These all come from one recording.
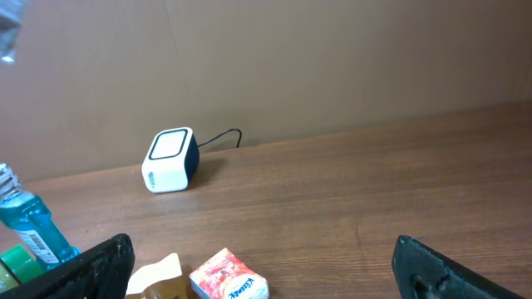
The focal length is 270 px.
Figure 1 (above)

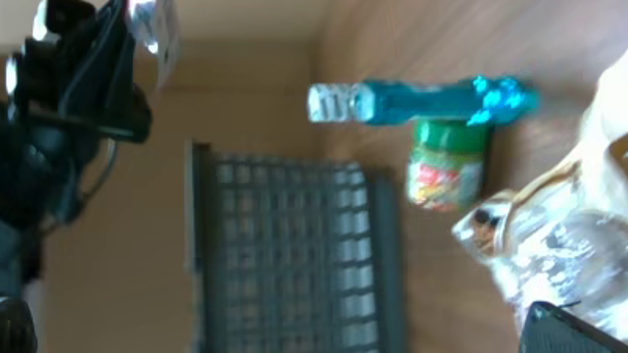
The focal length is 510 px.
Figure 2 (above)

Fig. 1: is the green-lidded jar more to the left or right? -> Left.
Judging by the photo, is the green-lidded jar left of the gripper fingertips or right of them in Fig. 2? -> Right.
